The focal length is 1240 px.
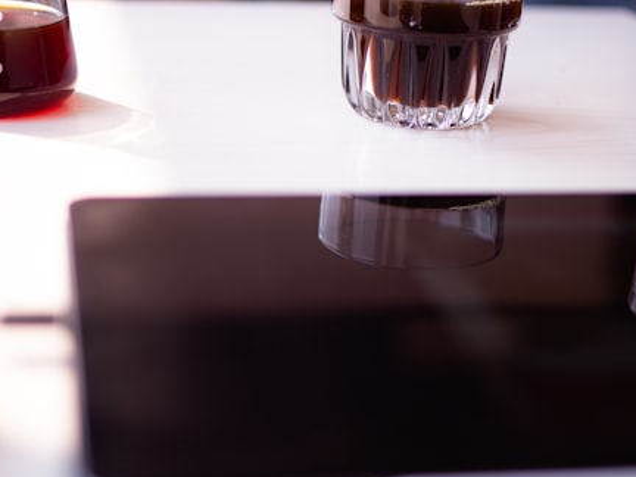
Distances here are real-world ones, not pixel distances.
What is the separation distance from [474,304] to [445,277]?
0.11 feet

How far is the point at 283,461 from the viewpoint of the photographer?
38 centimetres

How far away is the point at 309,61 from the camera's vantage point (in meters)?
0.95

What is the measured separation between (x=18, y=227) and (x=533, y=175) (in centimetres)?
30

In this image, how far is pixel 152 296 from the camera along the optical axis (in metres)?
0.49

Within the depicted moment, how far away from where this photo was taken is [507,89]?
0.91 m

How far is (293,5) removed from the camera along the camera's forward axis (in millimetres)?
1152

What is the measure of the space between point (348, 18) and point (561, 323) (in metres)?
0.35

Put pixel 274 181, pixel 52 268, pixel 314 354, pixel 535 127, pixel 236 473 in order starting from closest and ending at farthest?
pixel 236 473 → pixel 314 354 → pixel 52 268 → pixel 274 181 → pixel 535 127

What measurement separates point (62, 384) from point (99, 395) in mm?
55

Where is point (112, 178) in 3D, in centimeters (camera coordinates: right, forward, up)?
(-11, 67, 3)

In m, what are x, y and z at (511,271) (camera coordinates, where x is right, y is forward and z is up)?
(0.09, 0.55, -0.01)

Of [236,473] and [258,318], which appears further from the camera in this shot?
[258,318]

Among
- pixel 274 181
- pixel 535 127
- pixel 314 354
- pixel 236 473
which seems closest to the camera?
pixel 236 473

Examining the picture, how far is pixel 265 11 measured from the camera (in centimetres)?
112

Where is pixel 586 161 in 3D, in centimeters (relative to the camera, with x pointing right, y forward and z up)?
(16, 76, 5)

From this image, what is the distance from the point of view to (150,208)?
1.99ft

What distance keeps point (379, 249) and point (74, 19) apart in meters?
0.54

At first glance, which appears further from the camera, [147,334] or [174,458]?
[147,334]

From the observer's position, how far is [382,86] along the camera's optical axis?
0.79 metres

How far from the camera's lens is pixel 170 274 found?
519 mm

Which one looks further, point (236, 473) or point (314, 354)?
point (314, 354)

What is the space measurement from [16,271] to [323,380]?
188mm
